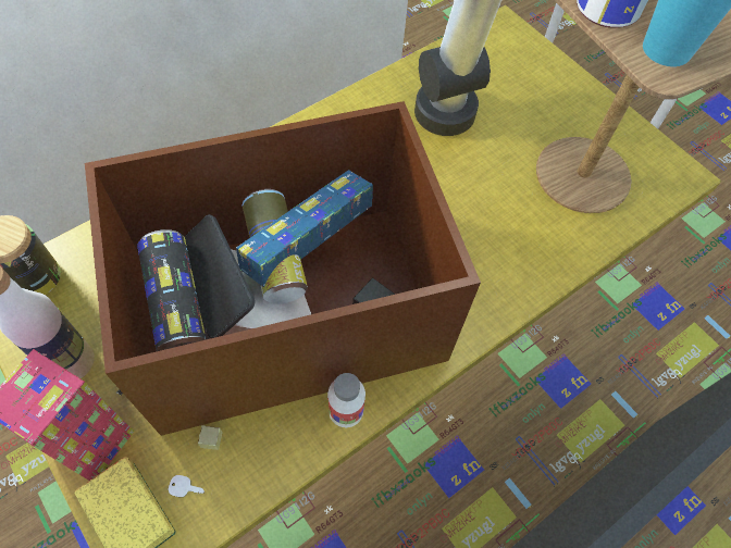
Q1. How long would a straight line from the jar seen at <17, 253> to the block seen at <210, 437> be (cm)? Round it. Say it as you would aloud.
A1. thirty-three centimetres

Q2. Let me know the depth of the block seen at <210, 437>. I need it in cm. Round it. Say it as you would aloud.
A2. seventy-eight centimetres

Q3. What is the true 3D distance from the phone seen at <217, 278> to the key seen at <182, 486> (cm)? Round it. Say it as you would aloud.
A3. twenty-six centimetres

Q4. Between the point at <582, 128> and the point at <126, 293>, how far is it (cm)? Round it. Say it as you would aloud.
A4. seventy-six centimetres

